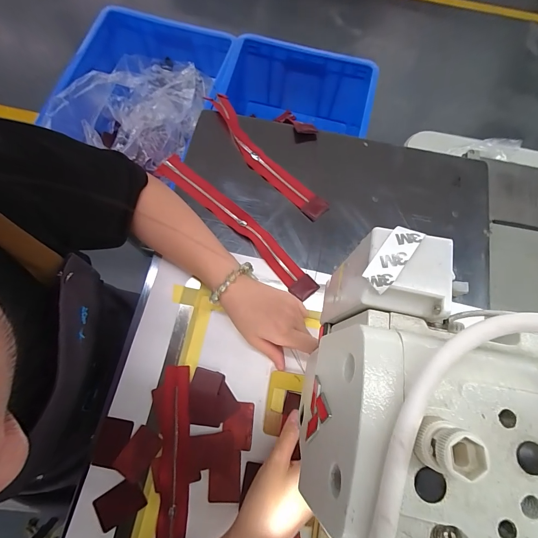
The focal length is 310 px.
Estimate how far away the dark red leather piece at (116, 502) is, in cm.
34.0
